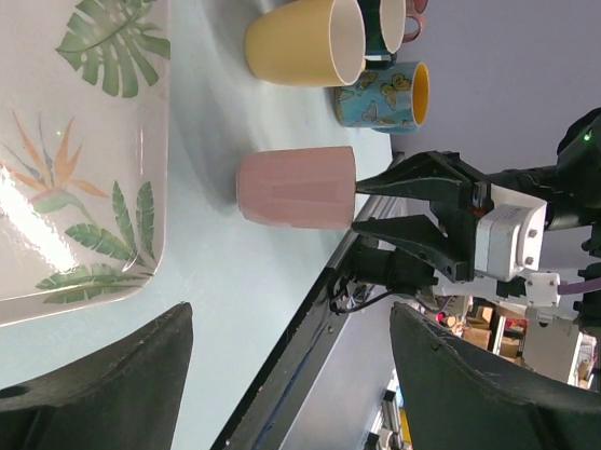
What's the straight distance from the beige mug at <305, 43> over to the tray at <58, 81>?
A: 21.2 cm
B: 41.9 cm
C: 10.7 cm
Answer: A
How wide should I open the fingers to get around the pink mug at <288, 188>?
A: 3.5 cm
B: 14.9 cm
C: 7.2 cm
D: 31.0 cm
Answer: C
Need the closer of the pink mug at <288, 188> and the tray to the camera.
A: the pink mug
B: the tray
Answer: B
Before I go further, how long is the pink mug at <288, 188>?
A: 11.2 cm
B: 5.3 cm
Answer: A
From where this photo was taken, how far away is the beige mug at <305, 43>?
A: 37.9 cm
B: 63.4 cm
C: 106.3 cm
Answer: A
